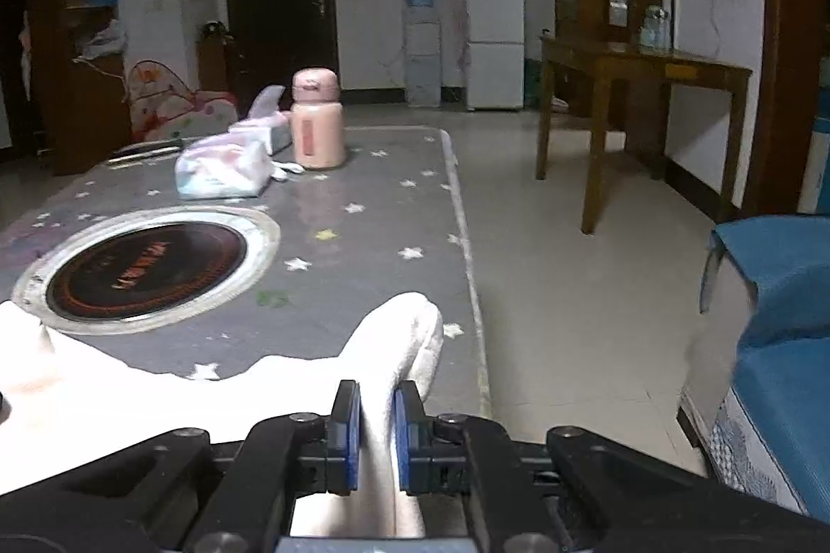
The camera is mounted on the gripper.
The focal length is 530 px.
Question: For the pink flask at pixel (317, 112), is its width over 7 inches?
a. Yes
b. No
Answer: b. No

Question: Roughly how long would you say the pink flask at pixel (317, 112) is?
a. 9.0 inches
b. 6.0 inches
c. 4.0 inches
Answer: b. 6.0 inches

Question: depth from camera for the round dark inset plate at pixel (152, 269)
a. 7.1 inches
b. 21.3 inches
c. 36.7 inches
d. 12.3 inches
Answer: b. 21.3 inches

Question: Compute the norm of the vector from the pink flask at pixel (317, 112) to the round dark inset plate at pixel (152, 269).
a. 26.2 inches
b. 14.1 inches
Answer: b. 14.1 inches

